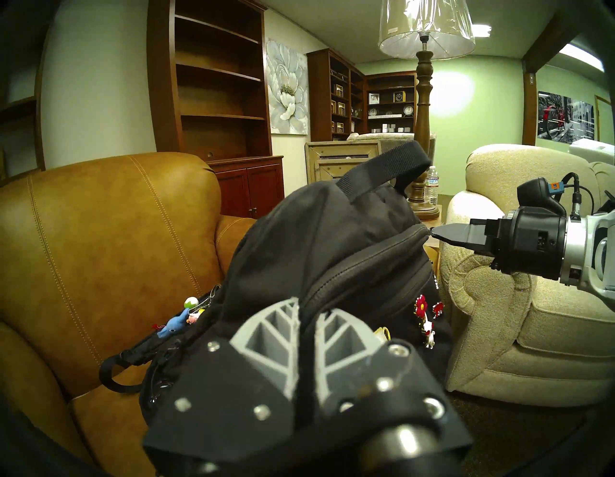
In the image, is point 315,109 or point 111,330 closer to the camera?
point 111,330

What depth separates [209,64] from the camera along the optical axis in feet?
5.431

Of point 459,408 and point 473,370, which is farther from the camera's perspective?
point 459,408

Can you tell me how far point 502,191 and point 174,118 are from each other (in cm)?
182.0

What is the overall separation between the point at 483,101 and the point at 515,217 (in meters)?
4.585

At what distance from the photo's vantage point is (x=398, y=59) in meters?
3.581

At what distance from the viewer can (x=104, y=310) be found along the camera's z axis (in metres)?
0.430

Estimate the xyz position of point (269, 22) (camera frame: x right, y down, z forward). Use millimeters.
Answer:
(-378, -2248, 2107)

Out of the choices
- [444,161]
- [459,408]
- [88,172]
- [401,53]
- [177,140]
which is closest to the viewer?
[88,172]

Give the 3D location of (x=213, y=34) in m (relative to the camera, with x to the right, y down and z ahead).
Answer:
(-0.679, -1.490, 1.466)

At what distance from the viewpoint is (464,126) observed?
139.45 inches

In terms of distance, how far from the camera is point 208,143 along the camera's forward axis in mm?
1834

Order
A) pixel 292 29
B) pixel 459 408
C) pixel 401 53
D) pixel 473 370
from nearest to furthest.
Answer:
pixel 473 370 < pixel 459 408 < pixel 401 53 < pixel 292 29

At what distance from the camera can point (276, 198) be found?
207.2 centimetres

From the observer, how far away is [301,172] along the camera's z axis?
10.079 ft

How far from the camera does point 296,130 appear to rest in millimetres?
2823

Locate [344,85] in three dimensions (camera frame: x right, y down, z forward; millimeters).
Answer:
(580, -2251, 3284)

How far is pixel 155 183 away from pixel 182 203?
0.296 feet

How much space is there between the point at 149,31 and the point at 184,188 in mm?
1482

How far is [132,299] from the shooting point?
0.481 metres

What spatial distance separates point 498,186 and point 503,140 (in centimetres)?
354.1

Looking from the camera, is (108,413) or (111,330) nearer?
(108,413)

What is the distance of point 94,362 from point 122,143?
4.728 feet
